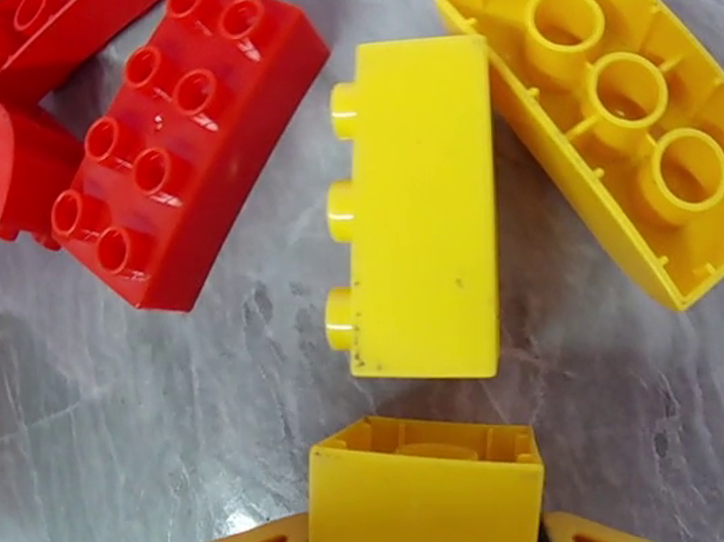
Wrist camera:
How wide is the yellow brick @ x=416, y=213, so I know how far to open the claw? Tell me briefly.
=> Just about 23 millimeters.
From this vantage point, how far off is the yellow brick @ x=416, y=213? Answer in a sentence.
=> The depth is 75 millimeters.
